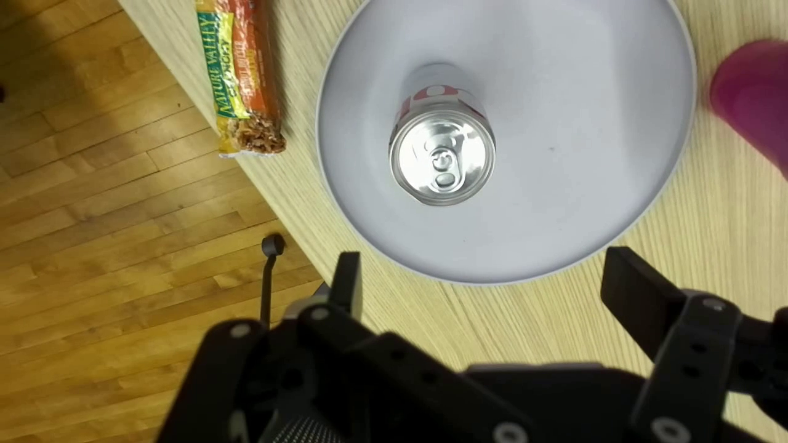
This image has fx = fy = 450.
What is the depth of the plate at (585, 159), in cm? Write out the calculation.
Real span ≈ 26.3 cm
Edge pixels: (317, 142), (684, 142)
Apparent span = 684 - 317 = 367 px
Depth = focal length × real span / apparent span = 450 × 26.3 / 367 = 32.2 cm
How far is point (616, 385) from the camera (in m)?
0.093
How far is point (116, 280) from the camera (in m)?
1.439
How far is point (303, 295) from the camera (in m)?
1.434
